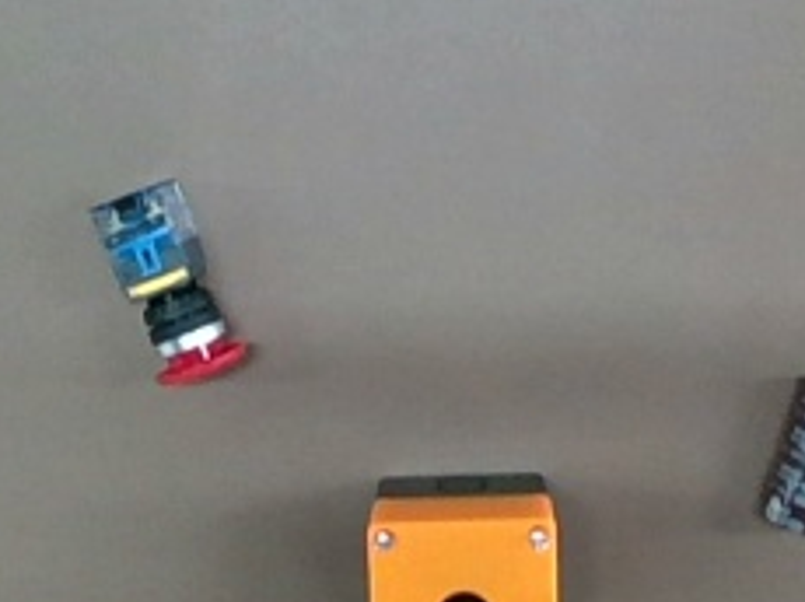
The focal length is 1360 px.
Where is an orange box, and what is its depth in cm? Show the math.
Position in the image: (460, 547)
Opposite edges: (372, 598), (558, 593)
Span in pixels = sqrt((558 - 372)^2 + (598 - 593)^2) = 186 px
True span ≈ 7.1 cm
Depth = focal length * true span / span in pixels = 1360 * 7.1 / 186 = 51.9 cm
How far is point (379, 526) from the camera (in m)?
0.516
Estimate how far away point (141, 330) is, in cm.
56.7
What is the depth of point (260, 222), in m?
0.561
